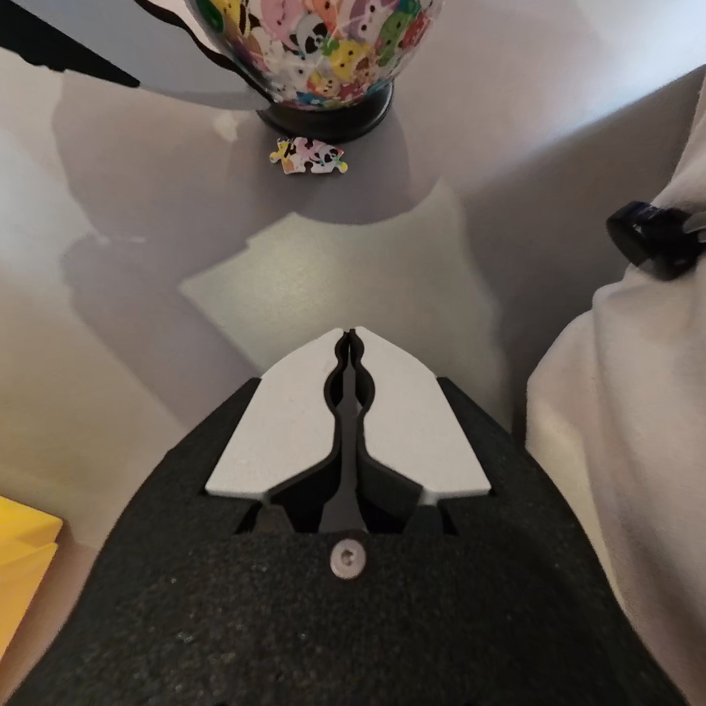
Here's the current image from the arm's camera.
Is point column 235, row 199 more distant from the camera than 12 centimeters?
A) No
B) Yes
B

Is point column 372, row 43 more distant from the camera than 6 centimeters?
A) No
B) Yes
B

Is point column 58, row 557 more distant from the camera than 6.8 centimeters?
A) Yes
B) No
A

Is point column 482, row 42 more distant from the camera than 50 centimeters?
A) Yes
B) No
B

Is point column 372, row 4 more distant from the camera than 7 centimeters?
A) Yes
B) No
A

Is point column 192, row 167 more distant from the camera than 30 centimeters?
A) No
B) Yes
A

